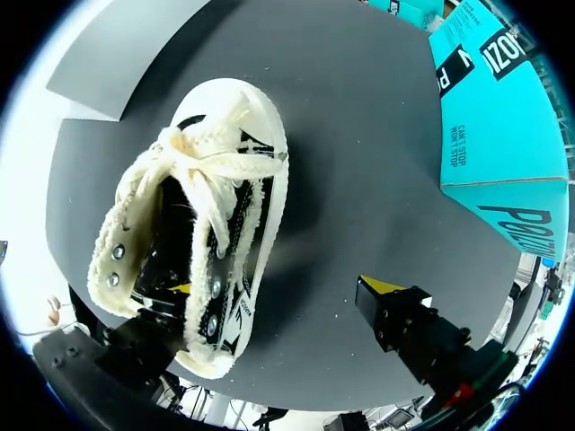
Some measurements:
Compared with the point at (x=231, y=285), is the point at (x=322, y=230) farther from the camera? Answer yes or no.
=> Yes
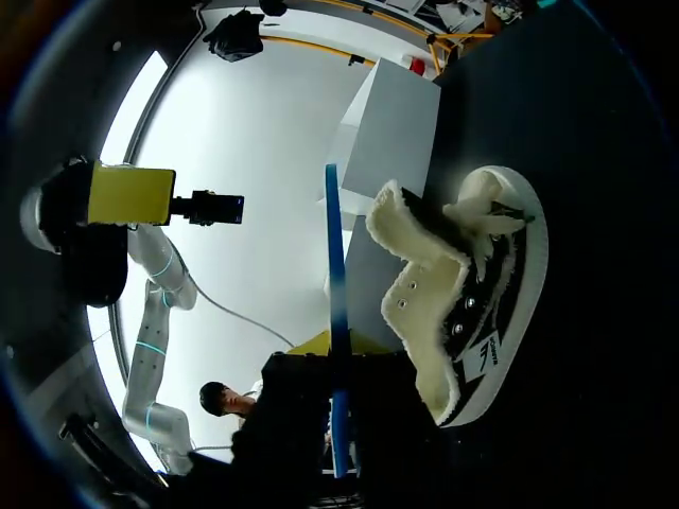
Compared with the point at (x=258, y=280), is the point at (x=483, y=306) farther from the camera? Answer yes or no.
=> No
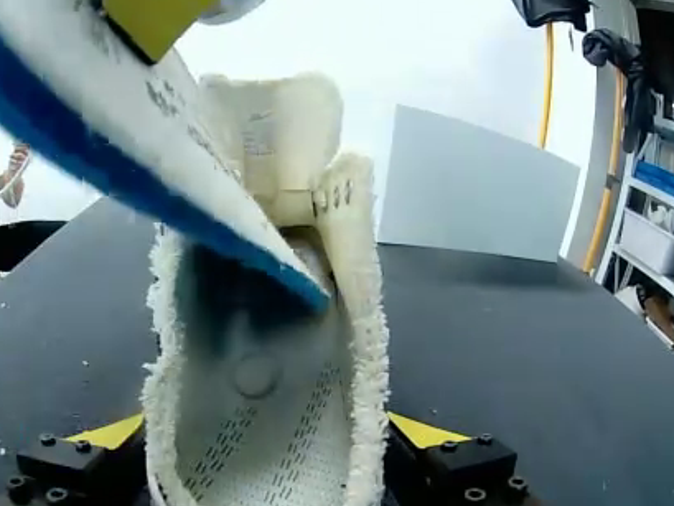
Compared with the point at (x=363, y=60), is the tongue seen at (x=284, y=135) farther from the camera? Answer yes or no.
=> No
